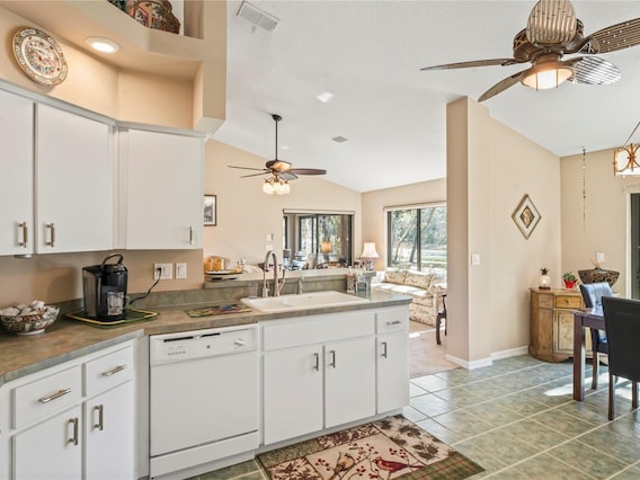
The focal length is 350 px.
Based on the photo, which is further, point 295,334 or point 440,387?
point 440,387

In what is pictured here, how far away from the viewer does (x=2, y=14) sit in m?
1.78

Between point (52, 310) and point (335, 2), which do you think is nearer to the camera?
point (52, 310)

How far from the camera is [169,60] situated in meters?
2.28

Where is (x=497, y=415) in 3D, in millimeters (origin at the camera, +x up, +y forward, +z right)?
(-1422, 2835, 1442)

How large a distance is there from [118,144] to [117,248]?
0.64 m

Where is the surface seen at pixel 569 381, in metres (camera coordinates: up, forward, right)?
(-1.41, 3.48, 2.49)

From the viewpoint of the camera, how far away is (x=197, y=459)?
2.06m

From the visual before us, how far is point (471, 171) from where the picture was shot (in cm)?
379

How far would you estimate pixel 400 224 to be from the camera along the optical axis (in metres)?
7.96

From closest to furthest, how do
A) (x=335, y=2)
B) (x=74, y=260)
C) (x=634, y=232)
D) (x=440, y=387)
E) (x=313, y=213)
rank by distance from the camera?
(x=74, y=260)
(x=335, y=2)
(x=440, y=387)
(x=634, y=232)
(x=313, y=213)

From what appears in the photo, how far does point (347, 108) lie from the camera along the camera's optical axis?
4.57 m

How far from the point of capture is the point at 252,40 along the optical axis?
3.32 meters

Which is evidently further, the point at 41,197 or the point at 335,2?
the point at 335,2

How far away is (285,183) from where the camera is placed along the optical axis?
5713 mm

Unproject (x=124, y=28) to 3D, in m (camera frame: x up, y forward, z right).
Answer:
(1.22, 2.04, -1.13)

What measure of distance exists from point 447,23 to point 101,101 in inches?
99.8

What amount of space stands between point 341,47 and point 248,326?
2.58 m

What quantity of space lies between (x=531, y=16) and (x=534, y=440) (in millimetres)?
2652

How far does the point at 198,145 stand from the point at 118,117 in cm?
58

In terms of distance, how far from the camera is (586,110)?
3587 millimetres

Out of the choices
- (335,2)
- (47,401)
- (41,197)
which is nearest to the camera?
(47,401)

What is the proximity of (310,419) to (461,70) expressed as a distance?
10.6ft
